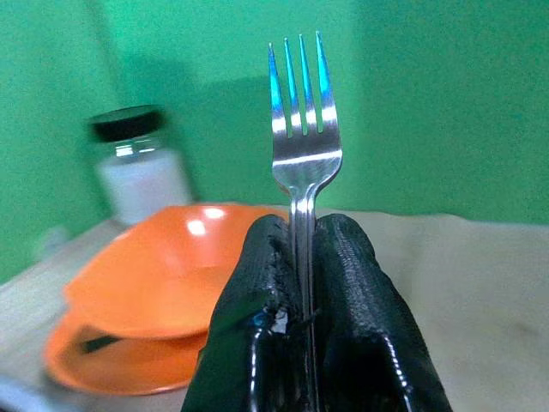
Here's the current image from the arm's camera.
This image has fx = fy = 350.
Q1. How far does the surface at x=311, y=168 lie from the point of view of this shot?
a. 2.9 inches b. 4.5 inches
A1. b. 4.5 inches

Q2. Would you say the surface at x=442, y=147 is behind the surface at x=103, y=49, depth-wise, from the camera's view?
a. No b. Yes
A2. a. No

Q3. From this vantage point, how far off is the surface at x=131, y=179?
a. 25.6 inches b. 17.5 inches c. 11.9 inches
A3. b. 17.5 inches

